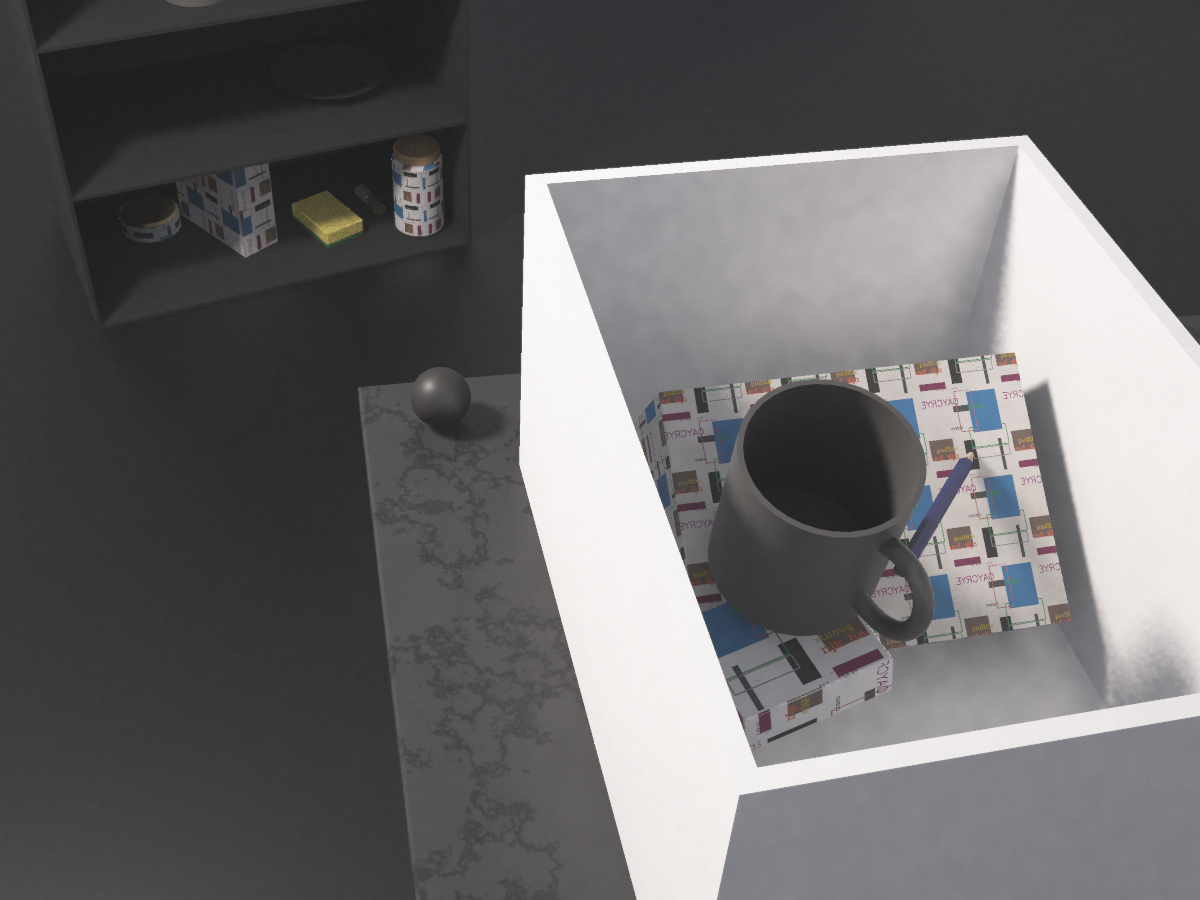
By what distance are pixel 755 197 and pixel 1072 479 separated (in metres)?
0.243

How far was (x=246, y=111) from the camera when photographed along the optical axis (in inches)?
78.74

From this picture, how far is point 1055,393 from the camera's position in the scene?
0.829m

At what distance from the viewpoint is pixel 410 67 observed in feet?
6.933

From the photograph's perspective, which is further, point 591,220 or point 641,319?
point 641,319

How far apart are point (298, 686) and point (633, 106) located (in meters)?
1.314

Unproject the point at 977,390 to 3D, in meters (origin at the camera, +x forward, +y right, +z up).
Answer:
(0.816, 0.214, 0.034)

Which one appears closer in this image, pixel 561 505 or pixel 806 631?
pixel 806 631

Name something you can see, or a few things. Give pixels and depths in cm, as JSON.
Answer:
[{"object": "pencil", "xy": [939, 507], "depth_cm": 75.7}, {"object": "ball", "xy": [440, 397], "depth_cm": 93.0}]

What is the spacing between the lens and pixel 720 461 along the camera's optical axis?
2.561 feet

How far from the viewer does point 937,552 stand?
2.597 feet

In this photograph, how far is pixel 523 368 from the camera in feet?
2.862

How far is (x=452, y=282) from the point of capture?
2.090 m

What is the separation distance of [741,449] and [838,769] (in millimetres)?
189

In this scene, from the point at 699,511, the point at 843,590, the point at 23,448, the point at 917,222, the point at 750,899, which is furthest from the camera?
the point at 23,448

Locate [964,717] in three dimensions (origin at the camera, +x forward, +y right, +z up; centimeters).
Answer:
(80.4, 20.4, -15.0)

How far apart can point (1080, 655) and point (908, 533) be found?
140 mm

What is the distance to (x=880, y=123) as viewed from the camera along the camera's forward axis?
248.4 centimetres
